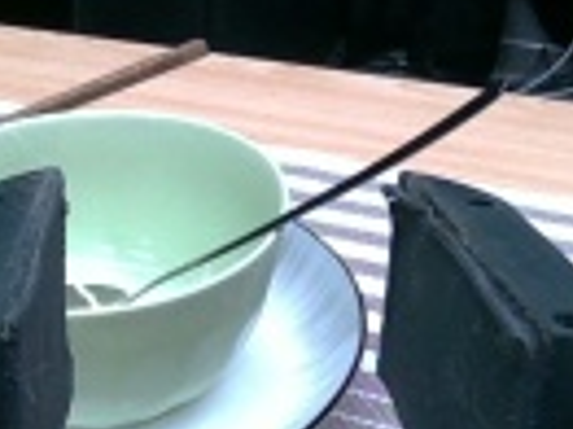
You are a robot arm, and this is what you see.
Input: Which of the two, pixel (x=76, y=54) or pixel (x=85, y=422), is further from the camera?
Options: pixel (x=76, y=54) | pixel (x=85, y=422)
Output: pixel (x=76, y=54)
Input: Depth reading at pixel (x=338, y=264)?
Options: 0.192 m | 0.325 m
Output: 0.325 m
Input: What is the distance between the camera and pixel (x=321, y=229)?
Options: 0.106 m | 0.208 m | 0.409 m
Output: 0.409 m
